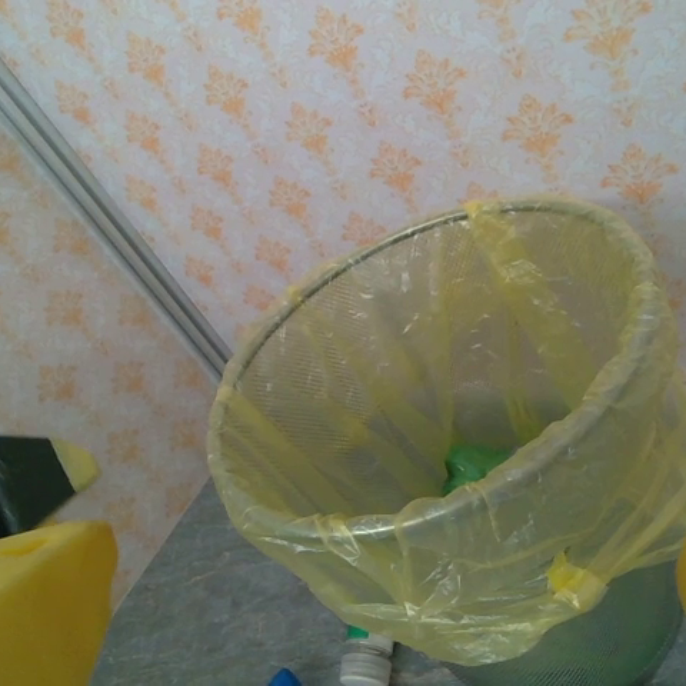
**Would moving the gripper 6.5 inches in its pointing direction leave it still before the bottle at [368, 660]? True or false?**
true

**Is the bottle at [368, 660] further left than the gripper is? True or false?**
true

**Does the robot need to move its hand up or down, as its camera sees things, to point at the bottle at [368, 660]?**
down

